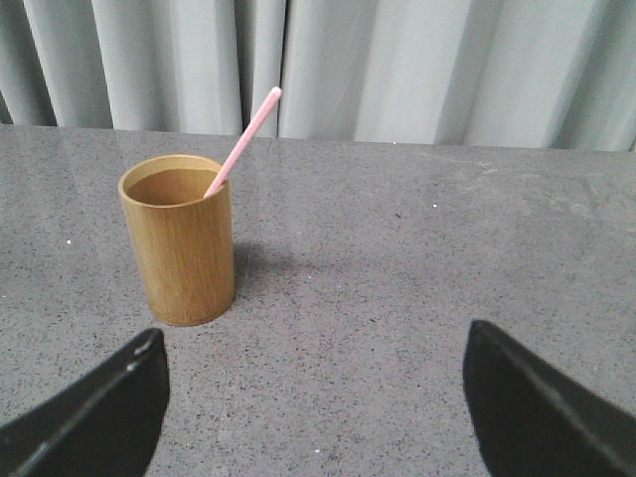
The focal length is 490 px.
- What's the distance from my viewpoint to the surface at <439, 421> (inches)? Number only.
= 14.4
- Which one is closer to the lens, the surface at <542, 40> or the surface at <43, 342>, in this image?
= surface at <43, 342>
- I need to know: is the surface at <529, 295> over 8 inches from the camera?
= Yes.
- Compute the norm of the vector from the surface at <20, 259> to the surface at <72, 268>. Use inches. Number only.
= 2.2
- how far between the surface at <439, 421> and the surface at <542, 40>
Use inches. Number only.
= 21.3
- So which is further, the surface at <410, 91> or the surface at <72, 268>?
= surface at <410, 91>
- Q: distance between the surface at <410, 91> and the surface at <43, 342> (inches)? Number only.
= 21.5
- From this vantage point, how far off is the surface at <20, 259> (inches)? Number only.
= 19.2
